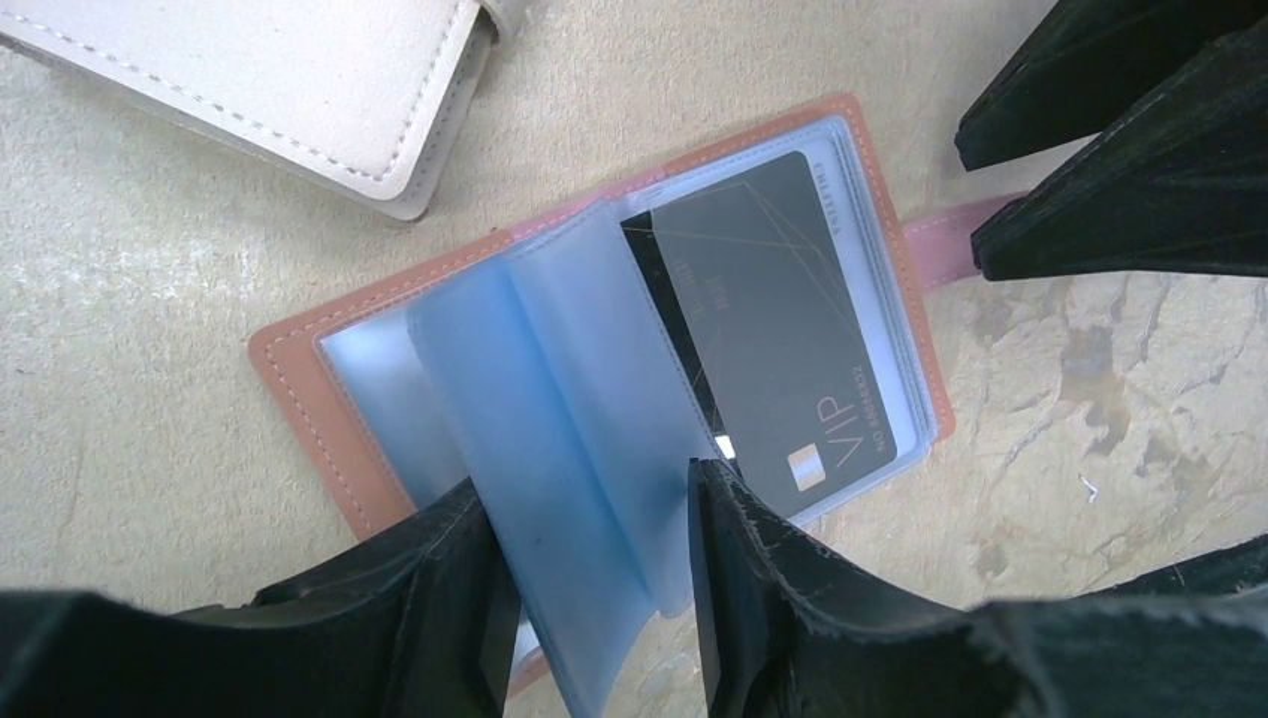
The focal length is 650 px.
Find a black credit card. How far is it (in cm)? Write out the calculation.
Pixel: (733, 247)
Edges: (712, 186), (839, 489)
Span in pixels = sqrt((839 - 712)^2 + (489 - 186)^2) = 329 px
Actual span ≈ 8.5 cm
Depth = focal length * actual span / span in pixels = 650 * 8.5 / 329 = 16.8 cm
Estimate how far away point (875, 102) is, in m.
0.179
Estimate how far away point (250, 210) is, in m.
0.133
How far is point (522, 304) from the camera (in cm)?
12.4
